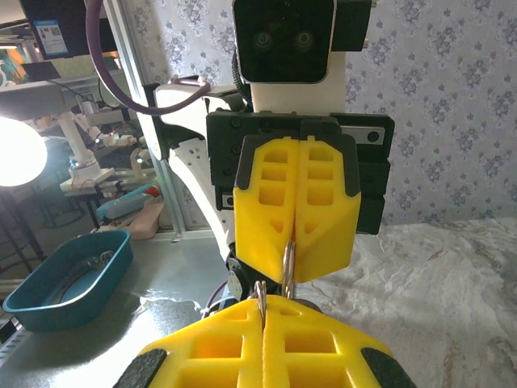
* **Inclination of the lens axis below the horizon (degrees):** 25
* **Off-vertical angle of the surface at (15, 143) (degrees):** 26
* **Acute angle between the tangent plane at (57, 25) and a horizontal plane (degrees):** 85
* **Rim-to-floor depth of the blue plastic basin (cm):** 6.4
